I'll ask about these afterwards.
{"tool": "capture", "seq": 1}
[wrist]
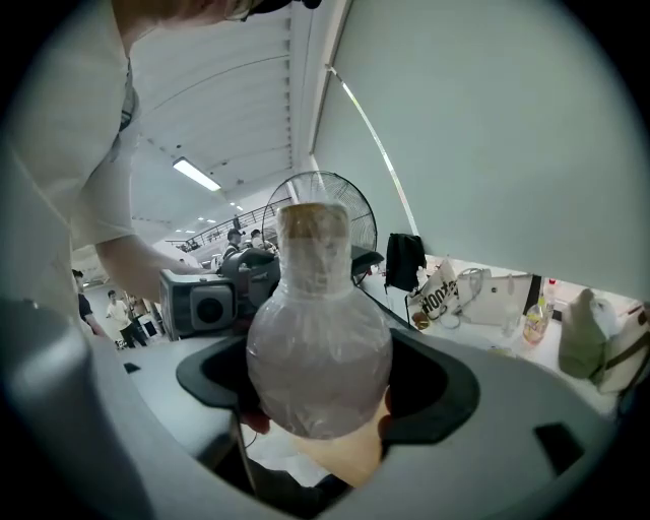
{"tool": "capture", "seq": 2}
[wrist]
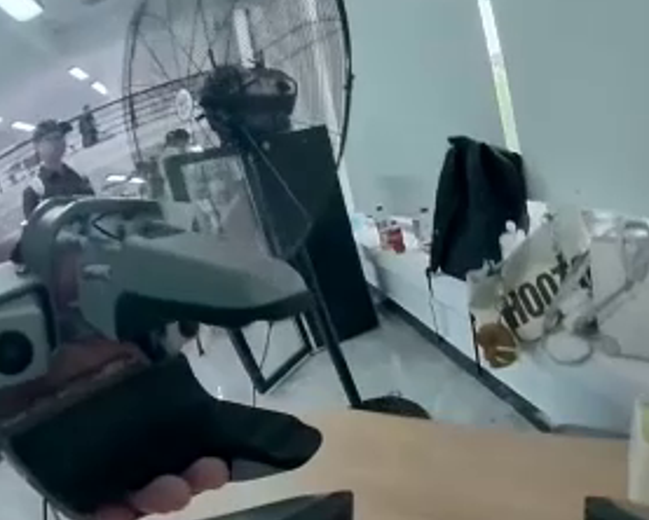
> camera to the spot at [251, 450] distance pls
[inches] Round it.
About 6 in.
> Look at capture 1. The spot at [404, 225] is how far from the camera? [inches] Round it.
About 47 in.
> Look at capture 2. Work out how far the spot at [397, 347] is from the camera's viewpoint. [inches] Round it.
About 67 in.
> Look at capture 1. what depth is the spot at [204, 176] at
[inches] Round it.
About 75 in.
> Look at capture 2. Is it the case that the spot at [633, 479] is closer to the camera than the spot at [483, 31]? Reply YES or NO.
YES.
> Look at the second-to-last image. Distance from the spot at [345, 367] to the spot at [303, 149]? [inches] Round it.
About 126 in.
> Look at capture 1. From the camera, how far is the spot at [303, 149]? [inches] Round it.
About 98 in.
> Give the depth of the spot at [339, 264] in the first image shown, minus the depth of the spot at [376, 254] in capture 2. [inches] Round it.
-77 in.
